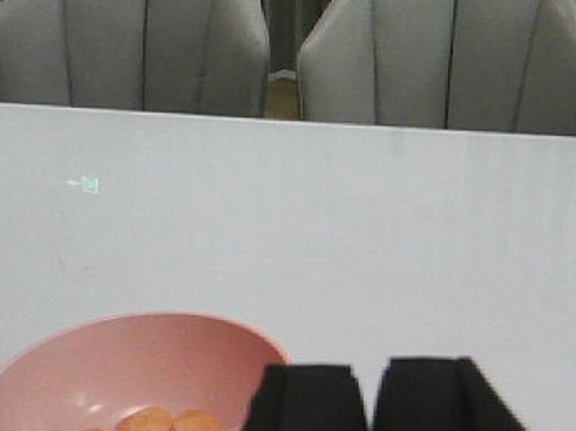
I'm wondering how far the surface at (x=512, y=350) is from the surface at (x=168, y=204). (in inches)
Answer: 13.1 inches
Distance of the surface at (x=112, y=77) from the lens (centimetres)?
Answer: 136.7 centimetres
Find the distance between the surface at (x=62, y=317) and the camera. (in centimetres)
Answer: 53.7 centimetres
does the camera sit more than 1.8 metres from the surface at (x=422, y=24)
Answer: no
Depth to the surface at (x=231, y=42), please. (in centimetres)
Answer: 126.1 centimetres
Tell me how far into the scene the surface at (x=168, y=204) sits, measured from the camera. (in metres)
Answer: 0.706 metres
